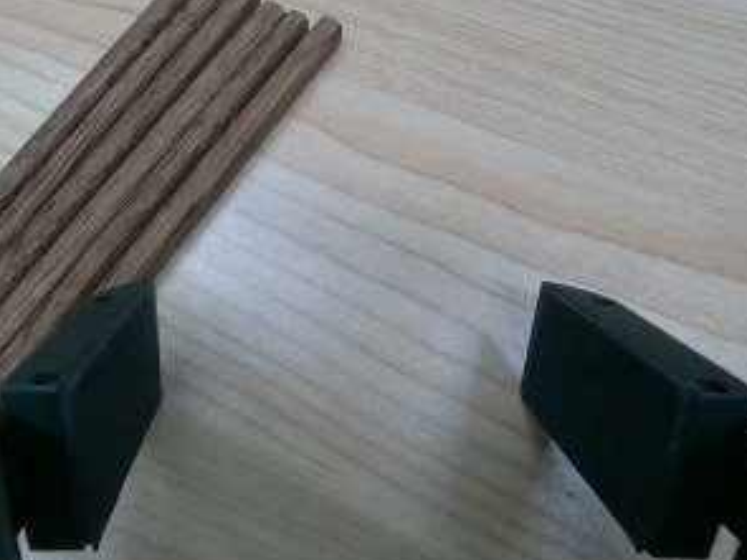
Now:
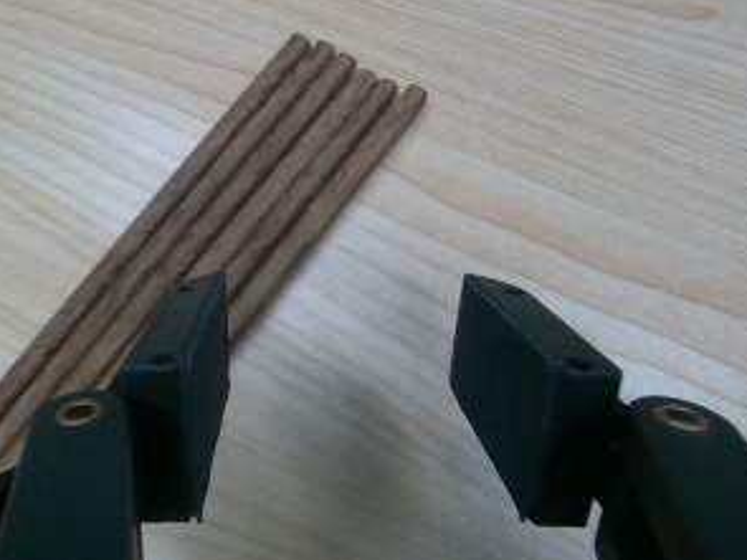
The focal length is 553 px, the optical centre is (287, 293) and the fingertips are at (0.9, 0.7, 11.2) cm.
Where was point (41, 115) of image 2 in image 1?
out of view
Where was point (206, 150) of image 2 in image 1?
[77, 101]
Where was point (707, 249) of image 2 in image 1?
[666, 194]
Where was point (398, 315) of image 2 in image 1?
[306, 286]
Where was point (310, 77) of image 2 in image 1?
[204, 12]
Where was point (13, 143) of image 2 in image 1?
out of view
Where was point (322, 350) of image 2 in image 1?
[213, 333]
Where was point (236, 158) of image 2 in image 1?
[113, 109]
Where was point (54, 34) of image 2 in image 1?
out of view
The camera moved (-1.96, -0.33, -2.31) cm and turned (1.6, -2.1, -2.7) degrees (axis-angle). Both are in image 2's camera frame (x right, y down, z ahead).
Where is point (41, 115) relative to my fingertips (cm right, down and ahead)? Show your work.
Same point in image 1: out of view, so can't triangulate
Depth ≈ 16.8 cm
Right of the camera = (x − centre x) × depth / focal length = (41 − 287) × 16.8 / 553 = -7.5 cm
Down from the camera = (y − centre y) × depth / focal length = (115 − 293) × 16.8 / 553 = -5.4 cm
From the fingertips = (right, down, depth) − fingertips = (-7.5, -5.4, 16.8) − (0.9, 0.7, 11.2) = (-8.4, -6.1, 5.6) cm
Would closing now pinch that exact spot? no
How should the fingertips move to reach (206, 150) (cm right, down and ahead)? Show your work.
Same point in image 1: (77, 101)
Lens distortion: small
Corrected for the turn = (77, 101) rotated by (-1.6, 2.1, 2.7) degrees = (110, 111)
Disparity in x = 110 − 206 = -96 px
Pixels from centre = 110 − 287 = -177 px
Depth = (focal length × move right − pixels from centre × move ahead) / disparity = (553 × (-1.96) − (-177) × (-2.31)) / (-96) = (-1083.88 − 408.87) / (-96) = -1492.75 / (-96) = 15.5 cm
Right of the camera = (x − centre x) × depth / focal length = (206 − 287) × 15.5 / 553 = -2.3 cm
Down from the camera = (y − centre y) × depth / focal length = (150 − 293) × 15.5 / 553 = -4.0 cm
From the fingertips = (right, down, depth) − fingertips = (-2.3, -4.0, 15.5) − (0.9, 0.7, 11.2) = (-3.2, -4.7, 4.3) cm
Would closing now pinch that exact spot? no
